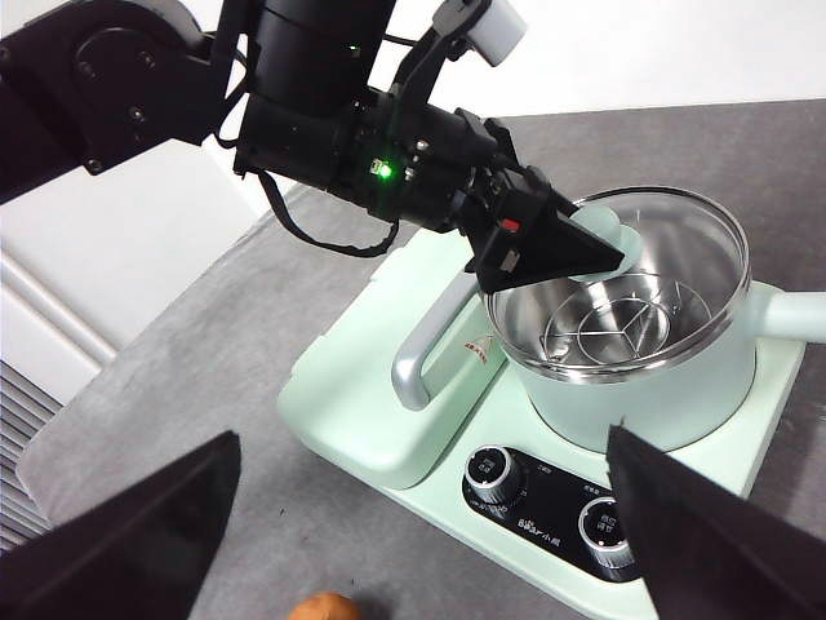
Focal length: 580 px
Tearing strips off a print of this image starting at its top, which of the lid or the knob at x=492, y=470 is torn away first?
The lid
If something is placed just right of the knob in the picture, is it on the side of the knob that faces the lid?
Yes
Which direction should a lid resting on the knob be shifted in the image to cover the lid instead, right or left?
Right
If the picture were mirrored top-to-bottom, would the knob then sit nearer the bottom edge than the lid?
No
